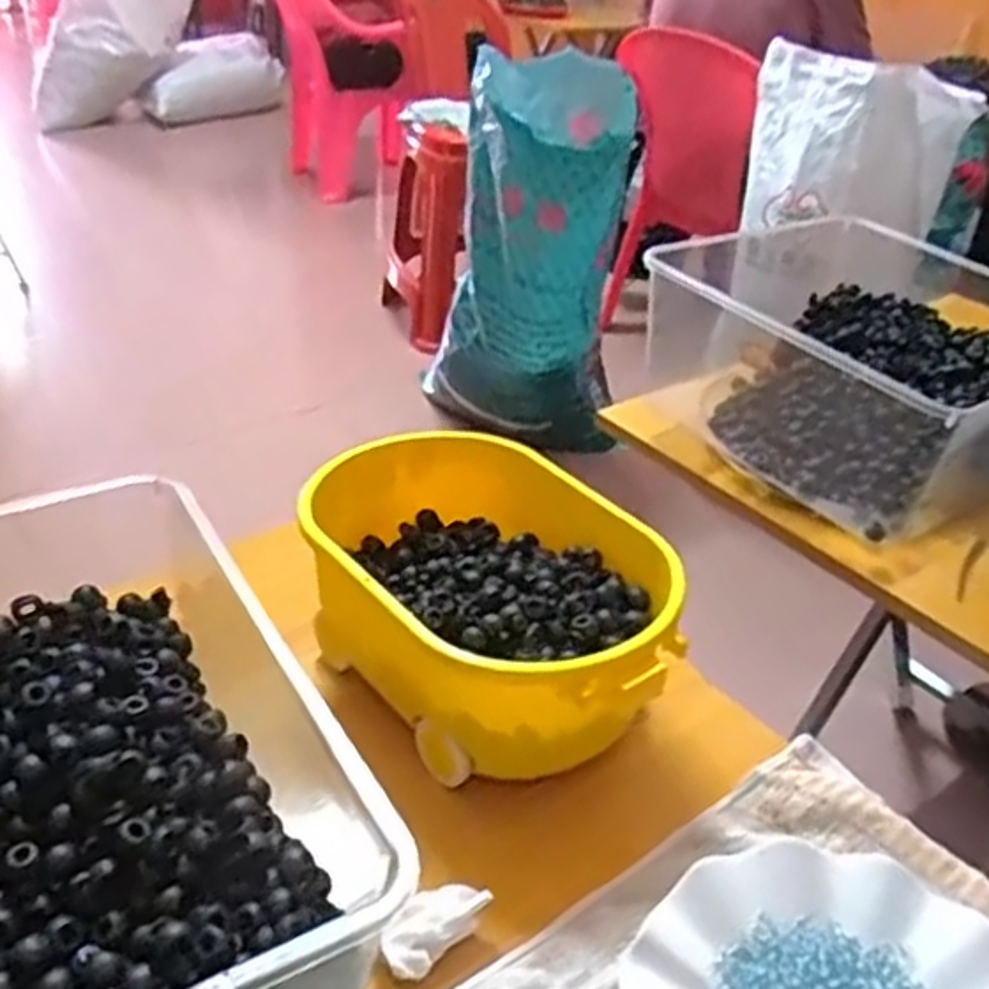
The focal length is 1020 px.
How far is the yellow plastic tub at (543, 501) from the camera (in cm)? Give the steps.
Endpoints: (319, 608), (683, 608)
Actual size ~ 21.4 cm
Size in the image = 683 - 319 = 364 px
Depth = focal length * actual size / size in the image = 1020 * 21.4 / 364 = 60.0 cm
